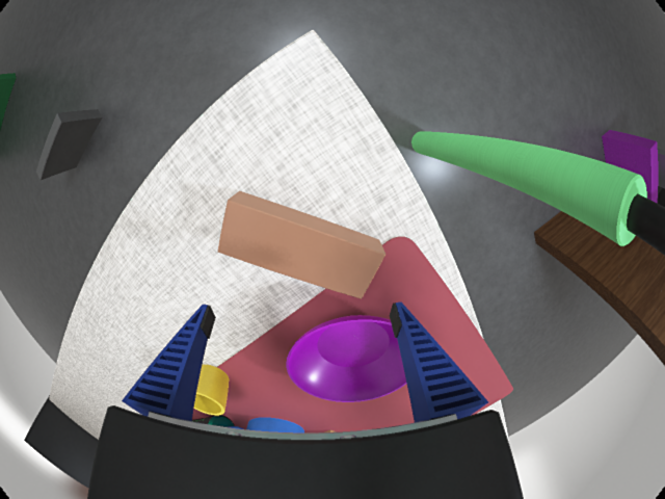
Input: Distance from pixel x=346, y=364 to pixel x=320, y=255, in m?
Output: 0.131m.
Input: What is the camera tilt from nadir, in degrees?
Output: 26 degrees.
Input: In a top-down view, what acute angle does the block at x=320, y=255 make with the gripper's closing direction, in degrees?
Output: 21 degrees.
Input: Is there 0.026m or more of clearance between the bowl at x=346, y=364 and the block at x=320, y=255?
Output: No.
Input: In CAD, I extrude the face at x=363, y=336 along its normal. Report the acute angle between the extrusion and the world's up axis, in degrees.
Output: 0 degrees.
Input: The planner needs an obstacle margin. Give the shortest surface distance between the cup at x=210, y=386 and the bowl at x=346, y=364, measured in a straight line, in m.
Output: 0.090m.
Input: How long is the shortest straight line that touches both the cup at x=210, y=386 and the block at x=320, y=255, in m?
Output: 0.159m.
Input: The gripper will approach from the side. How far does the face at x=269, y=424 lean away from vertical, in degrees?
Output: 4 degrees.
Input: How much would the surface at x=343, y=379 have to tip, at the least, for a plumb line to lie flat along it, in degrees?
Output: 46 degrees.
